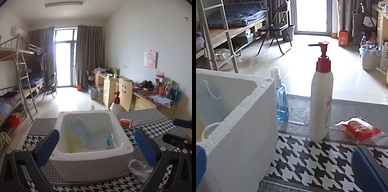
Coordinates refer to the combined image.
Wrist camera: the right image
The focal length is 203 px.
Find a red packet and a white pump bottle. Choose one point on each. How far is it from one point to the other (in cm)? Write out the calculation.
Red packet: pixel (359, 128), depth ≈ 38.9 cm
White pump bottle: pixel (321, 95), depth ≈ 35.1 cm
Offset in the image plane ≈ 11.5 cm
Depth offset = 38.9 - 35.1 = 3.8 cm
Distance = sqrt(offset in the image plane^2 + depth offset^2) = sqrt(11.5^2 + 3.8^2) = 12.1 cm
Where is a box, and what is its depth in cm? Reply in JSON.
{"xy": [242, 142], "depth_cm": 23.2}
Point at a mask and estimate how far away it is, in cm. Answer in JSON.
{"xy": [210, 105], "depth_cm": 33.6}
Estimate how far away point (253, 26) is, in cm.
315.7
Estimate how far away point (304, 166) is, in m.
0.349
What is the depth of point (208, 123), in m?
0.334
